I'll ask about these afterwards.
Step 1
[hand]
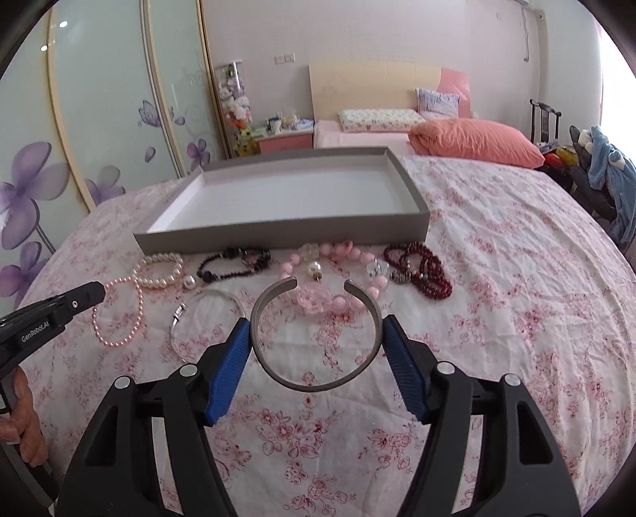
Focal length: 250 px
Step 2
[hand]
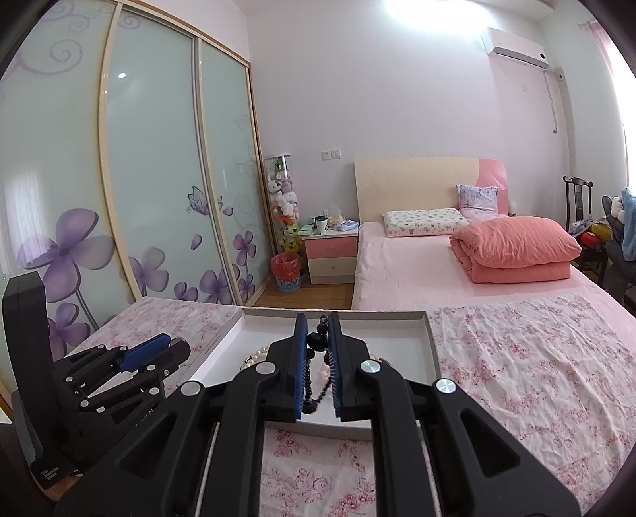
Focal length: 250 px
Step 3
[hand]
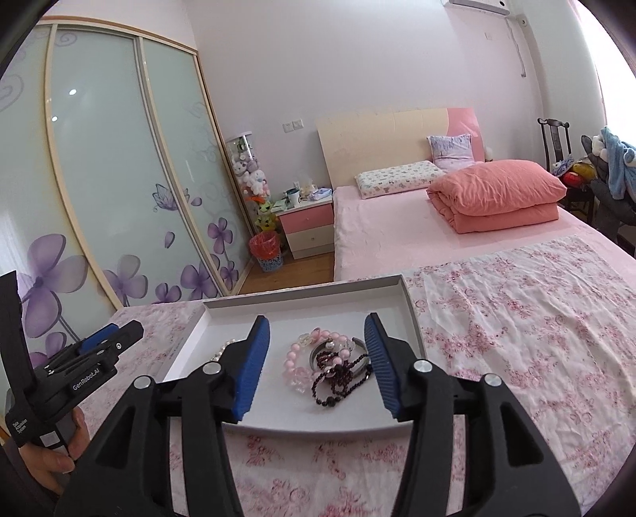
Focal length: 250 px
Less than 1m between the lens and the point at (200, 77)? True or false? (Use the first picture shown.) False.
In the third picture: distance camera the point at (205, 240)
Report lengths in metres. 1.613
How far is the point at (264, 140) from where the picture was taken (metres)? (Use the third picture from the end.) 1.785
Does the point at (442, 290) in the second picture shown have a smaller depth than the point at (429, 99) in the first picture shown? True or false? True.
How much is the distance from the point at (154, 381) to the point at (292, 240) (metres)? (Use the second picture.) 2.092
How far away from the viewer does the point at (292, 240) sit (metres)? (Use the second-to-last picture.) 2.196
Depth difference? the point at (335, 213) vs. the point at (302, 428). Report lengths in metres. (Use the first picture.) 0.155
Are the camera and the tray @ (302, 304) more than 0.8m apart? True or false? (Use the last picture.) False.
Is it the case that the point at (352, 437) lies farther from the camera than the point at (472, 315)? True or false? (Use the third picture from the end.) False.
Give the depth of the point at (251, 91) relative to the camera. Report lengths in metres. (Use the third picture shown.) 1.767
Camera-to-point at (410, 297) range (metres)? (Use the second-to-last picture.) 0.994
